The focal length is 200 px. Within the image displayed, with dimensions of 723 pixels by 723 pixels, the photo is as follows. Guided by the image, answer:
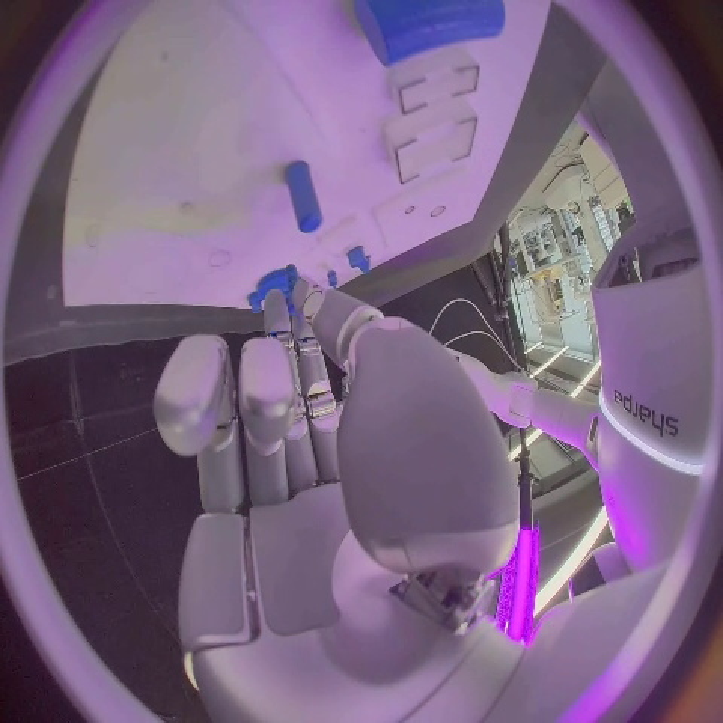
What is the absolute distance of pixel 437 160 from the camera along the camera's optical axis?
128 millimetres

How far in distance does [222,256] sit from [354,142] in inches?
5.76

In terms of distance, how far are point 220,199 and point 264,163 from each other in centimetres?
3.8

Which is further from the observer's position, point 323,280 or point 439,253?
point 439,253

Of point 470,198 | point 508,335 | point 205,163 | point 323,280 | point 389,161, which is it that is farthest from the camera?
point 508,335

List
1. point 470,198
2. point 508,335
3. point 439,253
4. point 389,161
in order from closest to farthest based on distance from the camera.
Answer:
point 389,161 < point 470,198 < point 439,253 < point 508,335

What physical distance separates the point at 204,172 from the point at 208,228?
0.047m

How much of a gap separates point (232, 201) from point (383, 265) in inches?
11.92

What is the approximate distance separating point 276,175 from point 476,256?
2.221 feet

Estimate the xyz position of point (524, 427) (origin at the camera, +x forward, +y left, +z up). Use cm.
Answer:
(40.2, -43.8, -13.8)

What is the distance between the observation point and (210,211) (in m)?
0.110

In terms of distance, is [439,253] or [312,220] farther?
[439,253]

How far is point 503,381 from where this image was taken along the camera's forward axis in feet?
1.364

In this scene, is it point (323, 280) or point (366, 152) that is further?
point (323, 280)

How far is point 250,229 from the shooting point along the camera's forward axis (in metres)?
0.152

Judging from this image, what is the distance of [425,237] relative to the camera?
0.999ft

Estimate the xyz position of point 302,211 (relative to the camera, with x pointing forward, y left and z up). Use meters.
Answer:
(0.112, 0.033, 0.075)

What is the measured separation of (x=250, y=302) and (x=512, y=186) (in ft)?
1.393

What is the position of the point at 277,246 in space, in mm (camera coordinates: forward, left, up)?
(195, 82, 98)

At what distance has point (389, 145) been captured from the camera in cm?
12.0

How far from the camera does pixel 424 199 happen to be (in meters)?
0.200

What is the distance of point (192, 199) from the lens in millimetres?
93

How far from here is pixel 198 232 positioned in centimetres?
12.0
